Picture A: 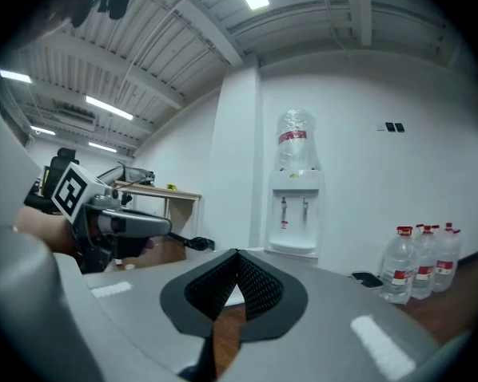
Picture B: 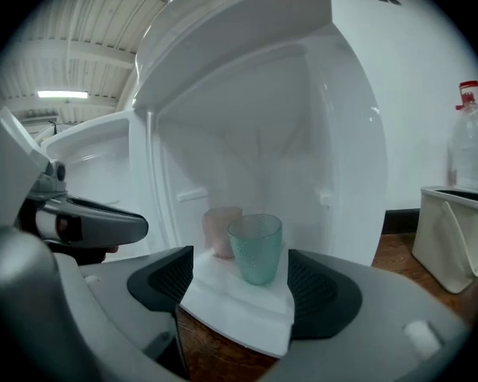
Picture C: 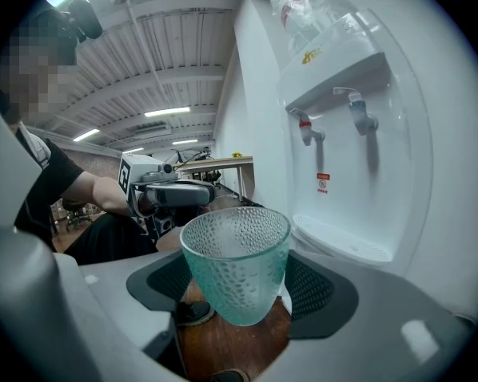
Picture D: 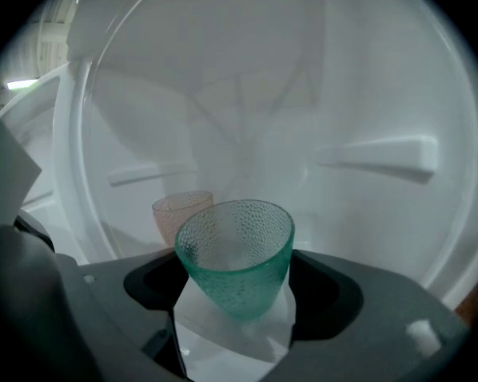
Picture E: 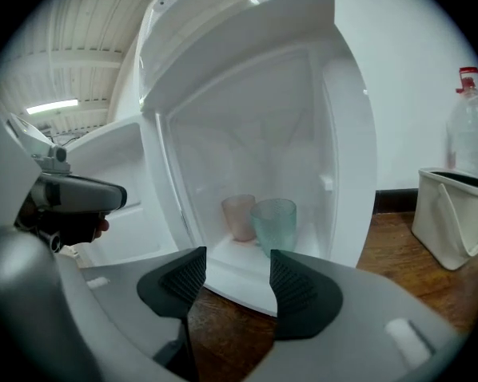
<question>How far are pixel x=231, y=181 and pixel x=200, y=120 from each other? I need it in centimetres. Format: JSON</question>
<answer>{"answer_cm": 17.3}</answer>
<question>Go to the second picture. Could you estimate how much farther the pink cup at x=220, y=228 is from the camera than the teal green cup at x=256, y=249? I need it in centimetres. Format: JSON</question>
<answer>{"answer_cm": 8.1}</answer>
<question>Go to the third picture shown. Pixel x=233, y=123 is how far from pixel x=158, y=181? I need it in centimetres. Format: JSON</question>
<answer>{"answer_cm": 250.6}</answer>
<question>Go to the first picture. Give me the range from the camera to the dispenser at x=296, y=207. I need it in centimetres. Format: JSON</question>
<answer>{"answer_cm": 61.8}</answer>
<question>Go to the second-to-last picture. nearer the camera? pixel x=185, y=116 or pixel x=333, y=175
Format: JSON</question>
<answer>{"answer": "pixel x=333, y=175"}</answer>
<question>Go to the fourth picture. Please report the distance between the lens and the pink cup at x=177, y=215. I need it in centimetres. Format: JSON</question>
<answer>{"answer_cm": 12.1}</answer>
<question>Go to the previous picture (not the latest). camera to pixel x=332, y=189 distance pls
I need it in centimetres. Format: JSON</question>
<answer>{"answer_cm": 14.2}</answer>
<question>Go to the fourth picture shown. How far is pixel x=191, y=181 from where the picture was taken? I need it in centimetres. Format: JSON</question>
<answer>{"answer_cm": 21.6}</answer>
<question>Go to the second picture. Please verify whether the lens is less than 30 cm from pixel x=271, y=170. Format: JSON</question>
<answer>{"answer": true}</answer>
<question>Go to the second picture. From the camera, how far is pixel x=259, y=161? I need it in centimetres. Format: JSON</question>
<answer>{"answer_cm": 26.9}</answer>
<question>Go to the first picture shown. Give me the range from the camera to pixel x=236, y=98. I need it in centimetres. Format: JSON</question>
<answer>{"answer_cm": 124.2}</answer>
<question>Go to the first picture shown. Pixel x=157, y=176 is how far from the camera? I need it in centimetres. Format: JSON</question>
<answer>{"answer_cm": 253.6}</answer>
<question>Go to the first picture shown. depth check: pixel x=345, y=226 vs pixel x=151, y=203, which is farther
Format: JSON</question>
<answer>{"answer": "pixel x=151, y=203"}</answer>
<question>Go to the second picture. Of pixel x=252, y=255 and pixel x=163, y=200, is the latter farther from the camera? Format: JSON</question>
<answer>{"answer": true}</answer>
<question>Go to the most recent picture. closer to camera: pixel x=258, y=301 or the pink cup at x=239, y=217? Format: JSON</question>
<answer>{"answer": "pixel x=258, y=301"}</answer>
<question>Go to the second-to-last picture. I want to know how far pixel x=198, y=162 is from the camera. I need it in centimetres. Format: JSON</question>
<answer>{"answer_cm": 21.6}</answer>
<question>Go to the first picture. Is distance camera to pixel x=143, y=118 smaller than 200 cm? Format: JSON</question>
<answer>{"answer": false}</answer>
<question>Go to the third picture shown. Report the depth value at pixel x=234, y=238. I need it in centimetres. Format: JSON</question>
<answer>{"answer_cm": 10.5}</answer>
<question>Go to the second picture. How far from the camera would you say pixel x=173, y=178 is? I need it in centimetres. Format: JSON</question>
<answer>{"answer_cm": 20.2}</answer>
